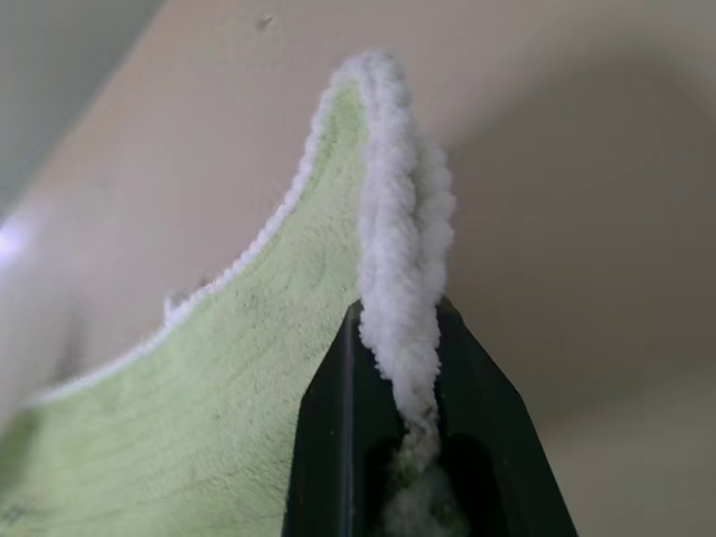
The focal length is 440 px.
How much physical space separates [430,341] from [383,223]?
21 mm

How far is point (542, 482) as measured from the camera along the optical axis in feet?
0.184

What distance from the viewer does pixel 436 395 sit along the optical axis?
63 mm

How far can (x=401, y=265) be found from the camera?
70 mm

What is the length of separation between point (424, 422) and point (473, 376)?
1.0cm

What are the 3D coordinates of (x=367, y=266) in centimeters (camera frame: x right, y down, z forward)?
(0.3, 0.0, 7.5)

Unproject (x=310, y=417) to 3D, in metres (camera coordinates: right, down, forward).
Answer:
(-0.006, 0.021, 0.063)

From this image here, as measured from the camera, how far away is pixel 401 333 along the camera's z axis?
2.62 inches

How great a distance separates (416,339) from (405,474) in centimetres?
1.9

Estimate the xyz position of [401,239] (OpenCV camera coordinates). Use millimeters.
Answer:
(8, -5, 71)

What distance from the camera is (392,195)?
0.076 meters

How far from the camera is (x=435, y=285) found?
73 millimetres

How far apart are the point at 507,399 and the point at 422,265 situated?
24 mm

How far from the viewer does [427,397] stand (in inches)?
2.48

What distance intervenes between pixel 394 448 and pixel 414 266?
0.027m

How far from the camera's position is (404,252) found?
2.76 inches

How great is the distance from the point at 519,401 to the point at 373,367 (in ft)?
0.071

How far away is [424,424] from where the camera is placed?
61mm
